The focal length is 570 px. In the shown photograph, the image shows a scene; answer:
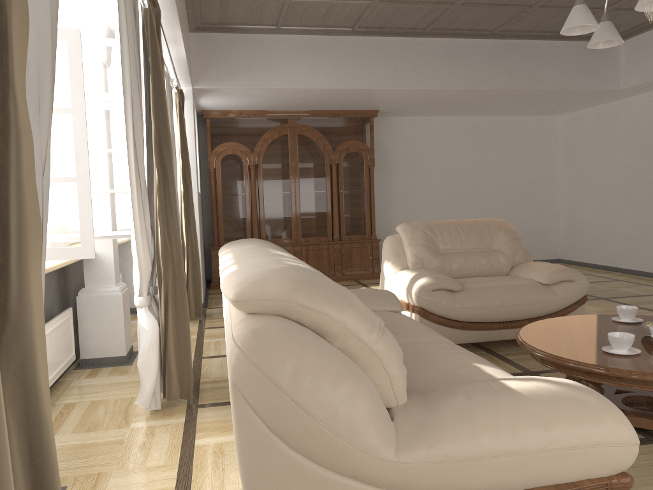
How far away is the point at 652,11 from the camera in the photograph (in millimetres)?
2322

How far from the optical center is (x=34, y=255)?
89cm

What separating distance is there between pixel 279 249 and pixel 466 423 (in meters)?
1.36

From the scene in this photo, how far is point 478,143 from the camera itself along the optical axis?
28.2 ft

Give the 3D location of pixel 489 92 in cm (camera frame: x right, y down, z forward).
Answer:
(191, -179, 664)

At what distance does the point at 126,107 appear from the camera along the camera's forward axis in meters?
2.50

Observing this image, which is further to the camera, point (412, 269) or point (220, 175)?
point (220, 175)

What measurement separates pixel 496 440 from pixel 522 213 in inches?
313

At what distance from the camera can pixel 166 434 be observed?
2.69 m

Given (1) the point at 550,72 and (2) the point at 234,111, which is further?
(2) the point at 234,111

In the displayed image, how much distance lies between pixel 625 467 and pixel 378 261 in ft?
20.8

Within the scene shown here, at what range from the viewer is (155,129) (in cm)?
293

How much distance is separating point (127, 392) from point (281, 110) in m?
4.86

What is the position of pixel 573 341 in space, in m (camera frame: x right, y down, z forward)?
(1.15, 0.45, 2.63)

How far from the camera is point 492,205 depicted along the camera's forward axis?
28.5 ft

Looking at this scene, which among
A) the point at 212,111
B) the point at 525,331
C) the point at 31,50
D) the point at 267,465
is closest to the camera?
the point at 31,50

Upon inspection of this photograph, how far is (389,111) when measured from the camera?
780cm

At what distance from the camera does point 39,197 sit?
1.09 m

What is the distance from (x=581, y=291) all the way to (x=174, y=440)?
289 cm

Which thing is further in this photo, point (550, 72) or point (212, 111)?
point (212, 111)

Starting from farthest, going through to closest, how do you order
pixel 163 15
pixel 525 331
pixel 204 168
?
1. pixel 204 168
2. pixel 163 15
3. pixel 525 331

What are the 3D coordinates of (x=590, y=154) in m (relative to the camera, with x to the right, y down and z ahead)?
(3.80, -1.31, 8.12)

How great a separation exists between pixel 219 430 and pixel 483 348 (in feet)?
6.87
